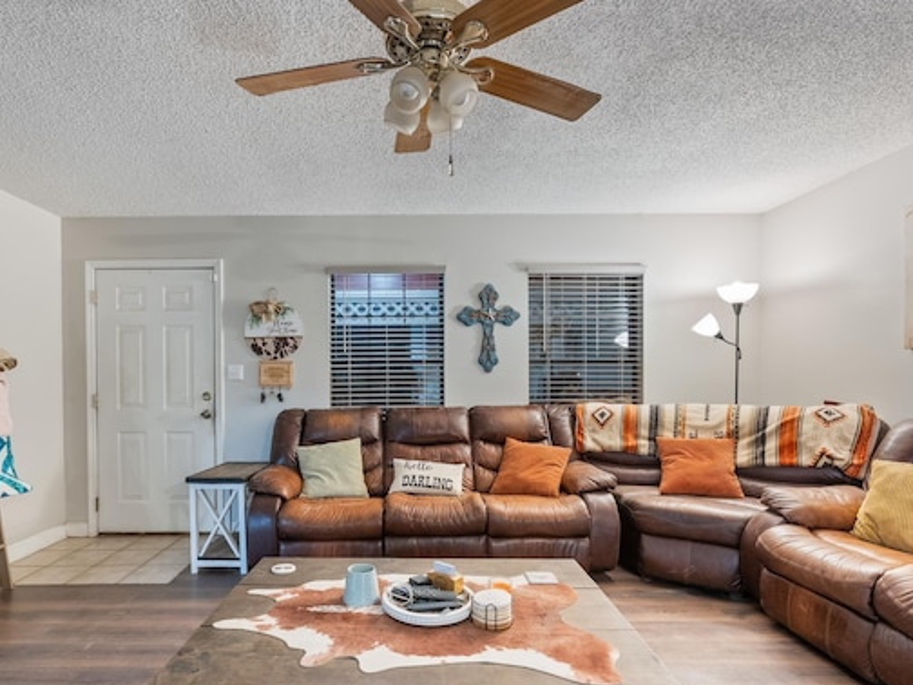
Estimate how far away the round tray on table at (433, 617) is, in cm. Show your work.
Endpoints: (380, 602), (470, 614)
Real size ≈ 27.1 cm
Size in the image = √((470 - 380)² + (614 - 602)²) = 91 px
Focal length ≈ 530 px
Depth = focal length × real size / size in the image = 530 × 27.1 / 91 = 157.8 cm
